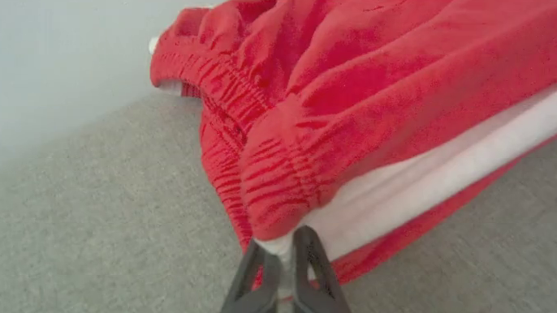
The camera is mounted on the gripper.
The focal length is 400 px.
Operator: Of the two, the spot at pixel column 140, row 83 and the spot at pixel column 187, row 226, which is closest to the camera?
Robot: spot at pixel column 187, row 226
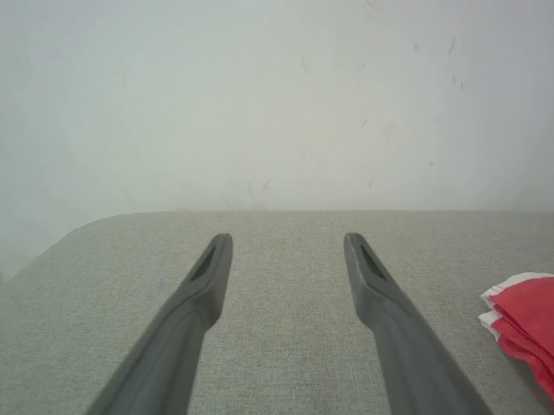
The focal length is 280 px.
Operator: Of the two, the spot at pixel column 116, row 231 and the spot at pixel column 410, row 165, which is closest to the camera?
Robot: spot at pixel column 116, row 231
